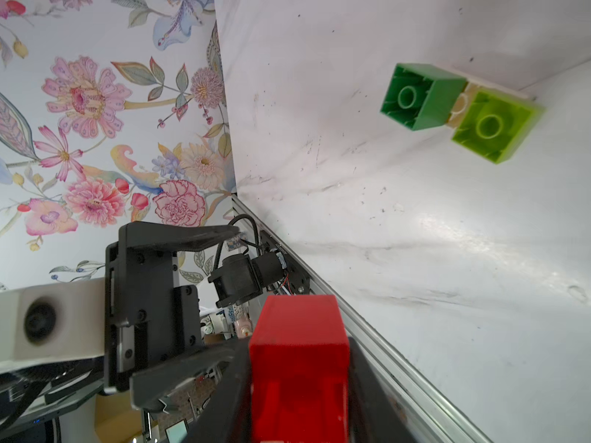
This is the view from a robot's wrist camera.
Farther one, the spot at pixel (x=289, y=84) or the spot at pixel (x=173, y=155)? spot at pixel (x=173, y=155)
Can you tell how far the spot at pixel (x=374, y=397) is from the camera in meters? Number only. 0.066
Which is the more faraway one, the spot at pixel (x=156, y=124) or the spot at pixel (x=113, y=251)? spot at pixel (x=156, y=124)
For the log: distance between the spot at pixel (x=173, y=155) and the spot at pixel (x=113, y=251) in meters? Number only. 0.501
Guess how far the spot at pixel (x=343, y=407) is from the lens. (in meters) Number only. 0.076
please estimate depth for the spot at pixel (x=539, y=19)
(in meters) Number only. 0.144
